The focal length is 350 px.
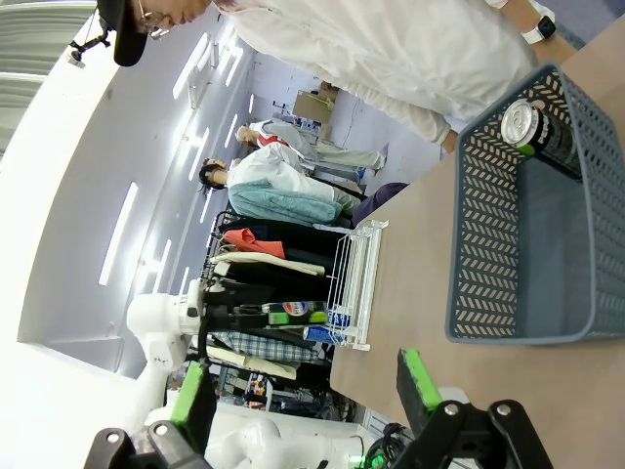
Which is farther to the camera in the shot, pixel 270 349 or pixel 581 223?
pixel 270 349

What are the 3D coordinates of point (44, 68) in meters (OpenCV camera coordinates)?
(-1.978, -1.269, 1.828)

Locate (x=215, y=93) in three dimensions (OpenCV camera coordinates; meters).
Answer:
(-1.360, -2.057, 4.499)

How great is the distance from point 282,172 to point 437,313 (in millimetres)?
1278

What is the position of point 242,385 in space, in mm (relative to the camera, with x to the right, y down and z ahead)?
(-630, 1287, 2945)

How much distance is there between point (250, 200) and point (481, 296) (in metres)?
1.453

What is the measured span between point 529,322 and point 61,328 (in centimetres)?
300.5

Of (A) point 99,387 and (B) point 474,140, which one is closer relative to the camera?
(B) point 474,140

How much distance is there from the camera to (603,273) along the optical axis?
23.1 centimetres

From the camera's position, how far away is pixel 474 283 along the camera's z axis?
1.387 ft

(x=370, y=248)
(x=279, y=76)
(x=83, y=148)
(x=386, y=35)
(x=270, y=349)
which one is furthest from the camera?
(x=279, y=76)

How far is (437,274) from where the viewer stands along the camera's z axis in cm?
69.8

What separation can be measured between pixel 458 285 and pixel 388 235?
0.606m

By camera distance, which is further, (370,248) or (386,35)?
(370,248)

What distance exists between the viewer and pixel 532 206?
0.460 meters

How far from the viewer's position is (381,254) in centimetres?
103.7

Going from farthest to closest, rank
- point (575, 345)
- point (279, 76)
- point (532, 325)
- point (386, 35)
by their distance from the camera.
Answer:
1. point (279, 76)
2. point (386, 35)
3. point (532, 325)
4. point (575, 345)

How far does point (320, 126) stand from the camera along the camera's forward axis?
5136 mm

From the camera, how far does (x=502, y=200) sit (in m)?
0.474

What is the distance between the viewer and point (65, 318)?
2.307m

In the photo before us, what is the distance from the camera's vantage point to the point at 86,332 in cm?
264.9

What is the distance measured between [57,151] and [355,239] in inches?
78.93

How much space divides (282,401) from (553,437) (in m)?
2.924
